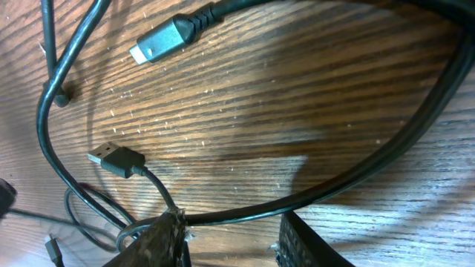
Taken left-right from the claw, the black USB plug @ column 177, row 33 is located 2.1 cm to the left.
The forward offset of the black USB plug @ column 177, row 33 from the gripper's fingertips along the approach axis is 2.2 cm.
The TCP, moving up or down in the tool frame to center on the black USB plug @ column 177, row 33, needs to go 6.8 cm up.
